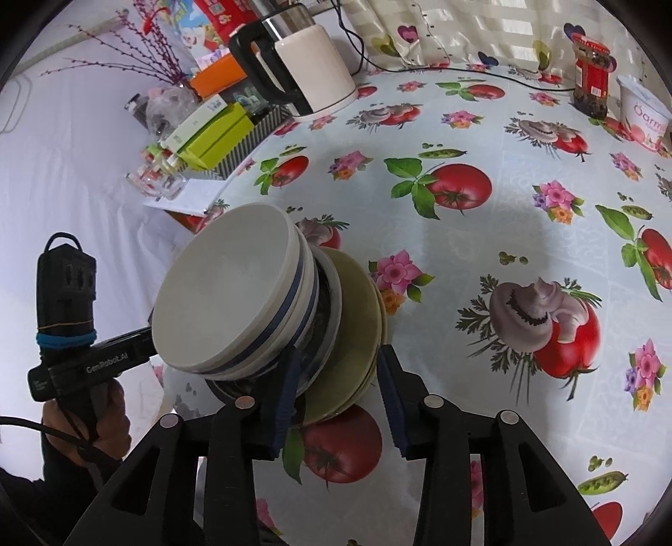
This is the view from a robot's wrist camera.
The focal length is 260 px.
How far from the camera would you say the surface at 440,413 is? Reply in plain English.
The distance between the lens and the surface at 440,413 is 6.7 centimeters.
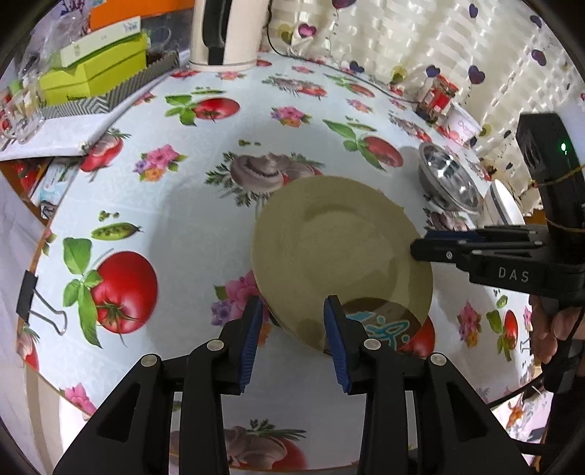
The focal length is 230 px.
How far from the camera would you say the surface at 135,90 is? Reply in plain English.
The distance between the lens and the surface at 135,90 is 24.8 centimeters.
